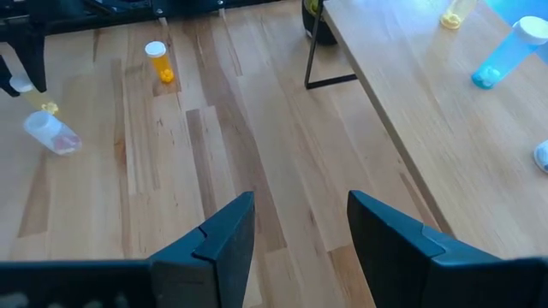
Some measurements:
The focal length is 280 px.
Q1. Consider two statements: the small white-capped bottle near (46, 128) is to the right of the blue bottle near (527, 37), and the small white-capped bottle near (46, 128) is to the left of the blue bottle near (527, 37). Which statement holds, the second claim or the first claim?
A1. The second claim.

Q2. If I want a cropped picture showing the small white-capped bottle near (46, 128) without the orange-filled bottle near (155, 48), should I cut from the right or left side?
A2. Right.

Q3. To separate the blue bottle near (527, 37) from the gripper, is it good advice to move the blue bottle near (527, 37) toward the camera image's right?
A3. Yes.

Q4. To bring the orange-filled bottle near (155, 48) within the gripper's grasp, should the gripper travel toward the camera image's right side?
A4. No.

